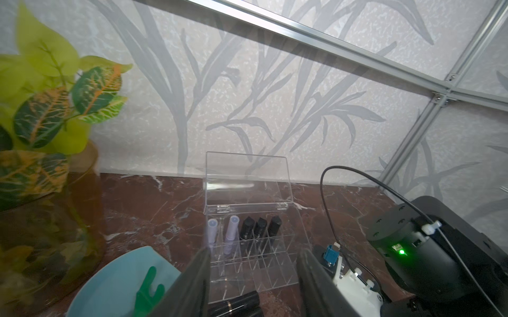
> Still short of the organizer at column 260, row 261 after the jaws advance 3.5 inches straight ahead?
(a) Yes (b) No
a
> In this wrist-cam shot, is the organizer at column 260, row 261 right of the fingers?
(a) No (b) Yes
b
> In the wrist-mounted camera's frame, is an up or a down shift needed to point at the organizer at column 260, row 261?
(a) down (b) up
a
